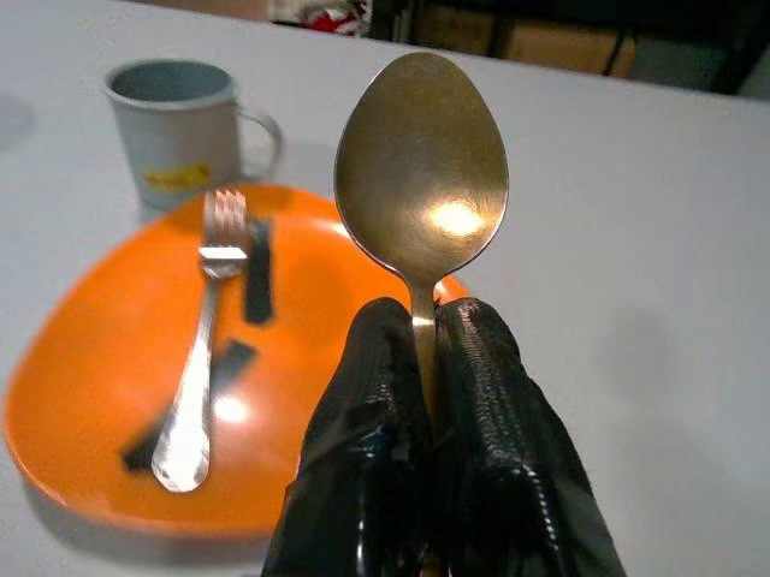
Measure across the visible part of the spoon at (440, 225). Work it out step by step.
Real size: about 3.9 cm
Endpoints: (371, 257), (508, 195)
Apparent size = sqrt((508 - 371)^2 + (257 - 195)^2) = 150 px
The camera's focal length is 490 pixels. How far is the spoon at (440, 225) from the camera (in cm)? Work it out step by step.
Distance = focal length * real size / apparent size = 490 * 3.9 / 150 = 12.7 cm
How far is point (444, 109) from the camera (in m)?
0.125
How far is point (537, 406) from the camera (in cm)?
6.7
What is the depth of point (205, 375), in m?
0.240
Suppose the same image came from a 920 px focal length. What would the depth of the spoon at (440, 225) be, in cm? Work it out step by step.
Distance = focal length * real size / apparent size = 920 * 3.9 / 150 = 23.9 cm
